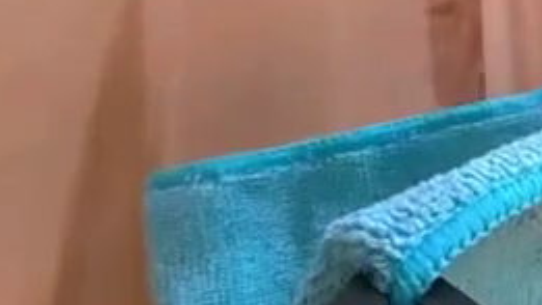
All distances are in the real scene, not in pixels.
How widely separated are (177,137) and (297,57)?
42mm

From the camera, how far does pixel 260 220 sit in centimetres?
18.3

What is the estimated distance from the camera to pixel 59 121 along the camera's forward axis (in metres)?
0.204

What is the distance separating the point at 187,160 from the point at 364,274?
106 millimetres

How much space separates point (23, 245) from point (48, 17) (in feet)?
0.228

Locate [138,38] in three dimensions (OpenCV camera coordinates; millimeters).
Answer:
(-39, -34, 207)

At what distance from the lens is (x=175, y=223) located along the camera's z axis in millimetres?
187

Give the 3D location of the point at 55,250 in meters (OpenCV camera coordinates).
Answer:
(-0.061, 0.028, 0.195)

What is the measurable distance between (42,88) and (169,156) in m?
0.045

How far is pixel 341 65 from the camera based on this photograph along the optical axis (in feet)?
0.643

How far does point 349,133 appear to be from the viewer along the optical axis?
18.6cm

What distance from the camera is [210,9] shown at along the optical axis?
0.206 metres

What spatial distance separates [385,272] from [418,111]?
0.339ft

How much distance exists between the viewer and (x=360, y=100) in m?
0.193

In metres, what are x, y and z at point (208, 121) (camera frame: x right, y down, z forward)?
(-0.017, -0.009, 0.198)

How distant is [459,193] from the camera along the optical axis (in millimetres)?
104

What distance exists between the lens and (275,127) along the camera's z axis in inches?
7.65
